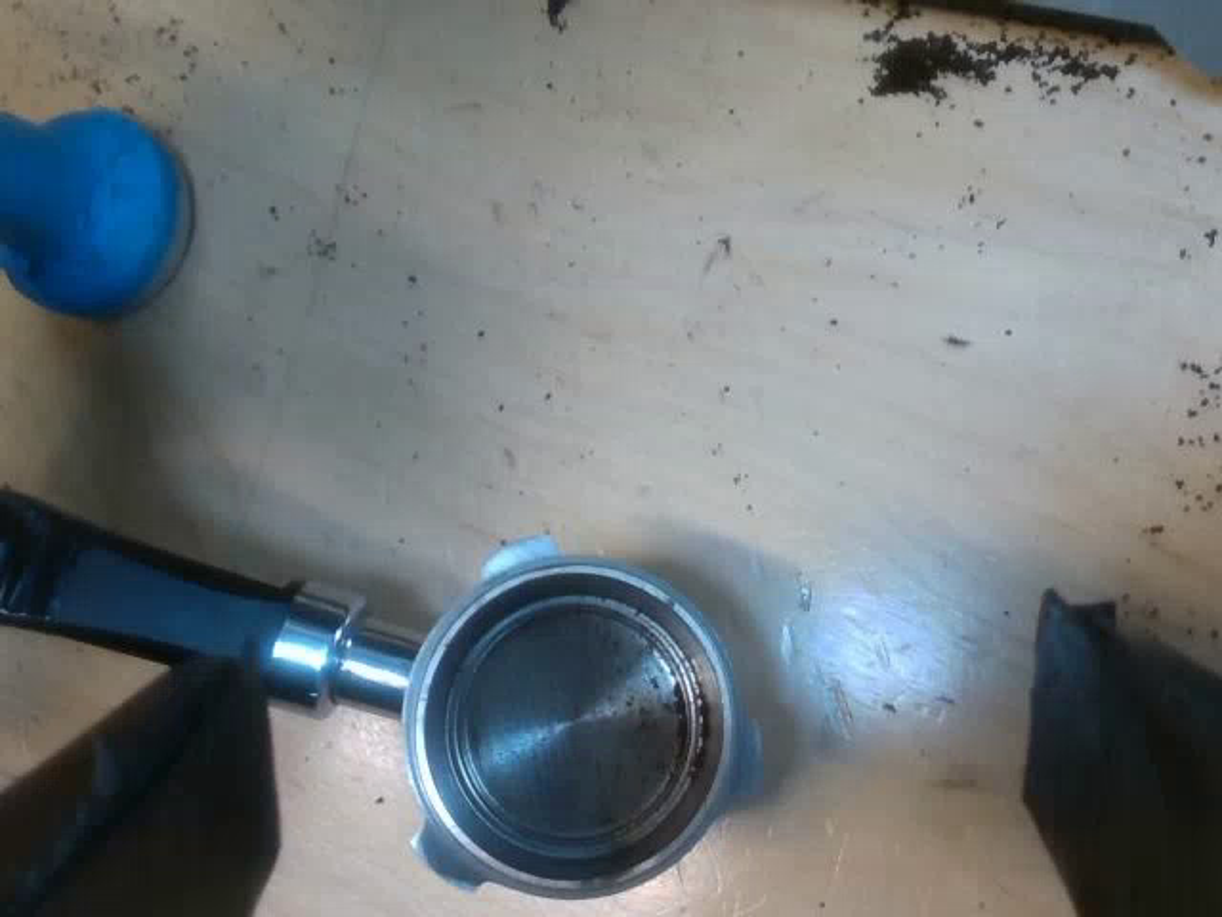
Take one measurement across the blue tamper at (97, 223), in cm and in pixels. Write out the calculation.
Real size ≈ 5.0 cm
Edge pixels: (97, 109), (97, 318)
Apparent size = 318 - 109 = 209 px
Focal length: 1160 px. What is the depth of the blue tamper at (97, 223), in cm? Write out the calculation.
Distance from the camera = focal length × real size / apparent size = 1160 × 5.0 / 209 = 27.8 cm
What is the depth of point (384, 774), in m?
0.257
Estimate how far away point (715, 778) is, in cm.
21.2
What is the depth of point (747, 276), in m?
0.248
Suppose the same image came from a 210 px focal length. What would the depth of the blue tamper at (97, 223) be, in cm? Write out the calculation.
Distance from the camera = focal length × real size / apparent size = 210 × 5.0 / 209 = 5.0 cm
